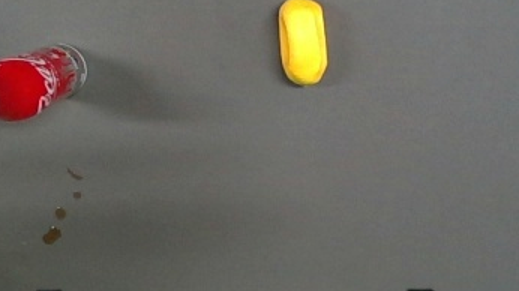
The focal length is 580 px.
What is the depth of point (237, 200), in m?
0.603
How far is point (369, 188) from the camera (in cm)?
60.1
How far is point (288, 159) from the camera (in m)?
0.594
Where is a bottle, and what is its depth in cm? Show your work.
Position in the image: (15, 87)
Edge pixels: (8, 59), (23, 117)
Size in the image = √((23 - 8)² + (117 - 59)²) = 60 px
Real size ≈ 4.8 cm
Depth = focal length · real size / size in the image = 580 · 4.8 / 60 = 46.4 cm
